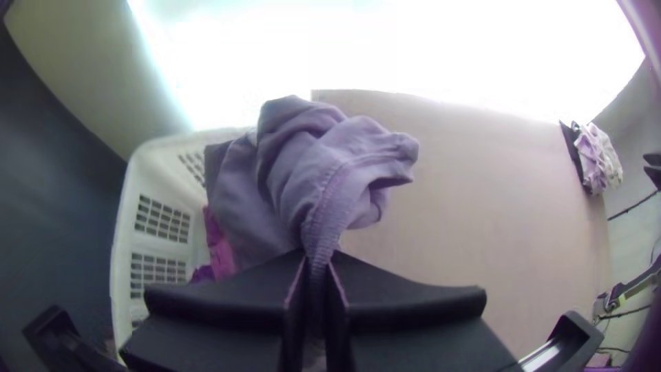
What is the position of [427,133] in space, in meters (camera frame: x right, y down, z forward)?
(0.224, -0.112, 0.423)

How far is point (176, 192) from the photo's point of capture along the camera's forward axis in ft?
1.733

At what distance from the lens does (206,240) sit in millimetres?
589

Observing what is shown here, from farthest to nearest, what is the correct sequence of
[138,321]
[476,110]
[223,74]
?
[223,74] > [476,110] > [138,321]

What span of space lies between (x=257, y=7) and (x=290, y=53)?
14.5 cm

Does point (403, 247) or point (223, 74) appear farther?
point (223, 74)

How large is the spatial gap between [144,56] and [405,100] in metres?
0.652

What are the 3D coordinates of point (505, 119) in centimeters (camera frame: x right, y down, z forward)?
(50.6, -18.8, 45.6)

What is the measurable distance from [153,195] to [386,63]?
25.47 inches

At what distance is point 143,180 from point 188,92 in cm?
30.1

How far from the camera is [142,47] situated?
39.5 cm

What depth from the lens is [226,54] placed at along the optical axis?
0.478 metres

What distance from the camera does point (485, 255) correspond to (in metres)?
0.335

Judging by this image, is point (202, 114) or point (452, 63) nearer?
point (452, 63)

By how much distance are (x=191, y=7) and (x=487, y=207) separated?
724 mm

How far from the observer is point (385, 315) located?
3.8cm

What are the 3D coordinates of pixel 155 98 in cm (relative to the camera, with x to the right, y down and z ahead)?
(-48.9, -28.5, 57.4)

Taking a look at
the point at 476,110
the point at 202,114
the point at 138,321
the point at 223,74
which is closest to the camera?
the point at 138,321

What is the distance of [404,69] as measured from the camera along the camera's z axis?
1.733 ft

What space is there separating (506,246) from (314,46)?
23.43 inches

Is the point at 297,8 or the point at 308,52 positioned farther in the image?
the point at 308,52

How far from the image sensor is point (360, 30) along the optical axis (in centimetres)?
43.5

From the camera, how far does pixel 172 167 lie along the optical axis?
0.473 m
